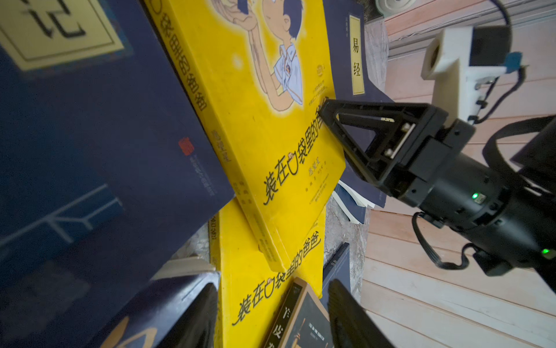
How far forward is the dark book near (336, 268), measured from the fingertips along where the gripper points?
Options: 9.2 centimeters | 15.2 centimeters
15.2 centimeters
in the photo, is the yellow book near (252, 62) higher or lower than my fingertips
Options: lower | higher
higher
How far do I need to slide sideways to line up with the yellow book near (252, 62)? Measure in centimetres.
1.2 centimeters left
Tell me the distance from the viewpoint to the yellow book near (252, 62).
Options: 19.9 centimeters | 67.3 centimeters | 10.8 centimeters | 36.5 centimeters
10.8 centimeters
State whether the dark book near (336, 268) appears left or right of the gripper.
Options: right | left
right
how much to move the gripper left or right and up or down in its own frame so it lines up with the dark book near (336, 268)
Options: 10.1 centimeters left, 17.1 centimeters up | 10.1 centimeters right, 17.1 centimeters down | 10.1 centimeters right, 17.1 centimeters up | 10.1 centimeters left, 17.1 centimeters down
10.1 centimeters right, 17.1 centimeters down
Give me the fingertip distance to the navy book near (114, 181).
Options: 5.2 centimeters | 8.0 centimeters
8.0 centimeters
